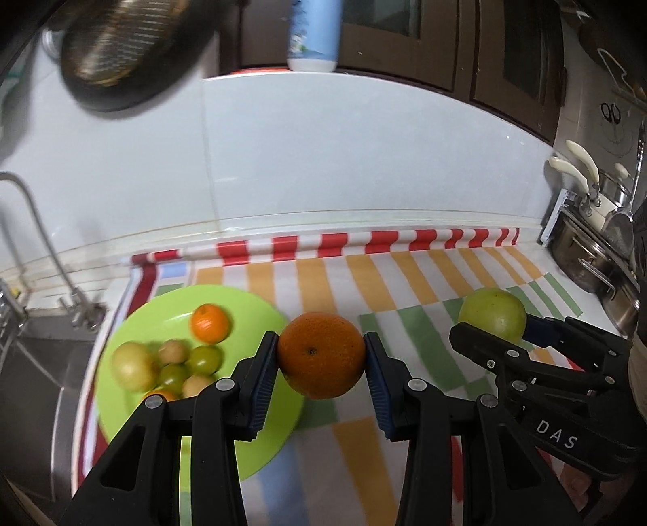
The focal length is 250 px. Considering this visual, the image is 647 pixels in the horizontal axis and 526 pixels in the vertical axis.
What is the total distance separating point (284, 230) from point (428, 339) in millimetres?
228

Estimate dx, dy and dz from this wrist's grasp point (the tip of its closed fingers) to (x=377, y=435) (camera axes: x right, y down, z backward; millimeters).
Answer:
(48, 100, -43)

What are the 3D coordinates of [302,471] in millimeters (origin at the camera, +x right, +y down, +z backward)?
(-14, 153, -148)

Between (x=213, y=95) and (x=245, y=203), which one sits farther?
(x=245, y=203)

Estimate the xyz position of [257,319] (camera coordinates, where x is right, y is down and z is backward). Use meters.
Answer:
(-0.064, 0.046, -0.246)

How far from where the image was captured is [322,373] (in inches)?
3.76

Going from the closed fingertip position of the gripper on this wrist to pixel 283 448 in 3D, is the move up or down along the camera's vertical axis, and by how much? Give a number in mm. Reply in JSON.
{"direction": "down", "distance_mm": 105}

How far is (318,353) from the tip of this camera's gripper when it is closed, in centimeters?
3.3

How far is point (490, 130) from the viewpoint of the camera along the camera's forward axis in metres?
0.278

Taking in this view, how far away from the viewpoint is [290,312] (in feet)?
0.900

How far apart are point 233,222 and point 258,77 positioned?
0.191 metres

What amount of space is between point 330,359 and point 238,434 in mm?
48

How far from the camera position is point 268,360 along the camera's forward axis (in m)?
0.093

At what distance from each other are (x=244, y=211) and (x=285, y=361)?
0.254 meters

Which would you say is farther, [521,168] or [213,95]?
[521,168]

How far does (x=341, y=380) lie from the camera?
0.317 feet

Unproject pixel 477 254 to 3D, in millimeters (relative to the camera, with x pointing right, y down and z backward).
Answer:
(285, -37, -386)

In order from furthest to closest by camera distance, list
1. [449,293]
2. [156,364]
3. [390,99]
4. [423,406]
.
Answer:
[449,293] > [390,99] > [156,364] > [423,406]

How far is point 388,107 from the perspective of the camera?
24.8 centimetres

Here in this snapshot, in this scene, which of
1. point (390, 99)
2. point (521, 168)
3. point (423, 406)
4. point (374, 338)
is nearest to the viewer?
point (423, 406)

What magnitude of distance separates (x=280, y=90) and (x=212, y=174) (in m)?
0.129

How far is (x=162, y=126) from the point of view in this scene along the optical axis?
0.206 metres

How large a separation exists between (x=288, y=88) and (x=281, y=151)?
79mm

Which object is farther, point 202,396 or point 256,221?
point 256,221

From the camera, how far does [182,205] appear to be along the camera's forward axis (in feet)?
0.918

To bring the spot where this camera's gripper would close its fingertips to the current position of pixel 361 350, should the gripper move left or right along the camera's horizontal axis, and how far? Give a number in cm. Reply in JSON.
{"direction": "right", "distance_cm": 1.8}

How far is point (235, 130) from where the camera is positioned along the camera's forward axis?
237 millimetres
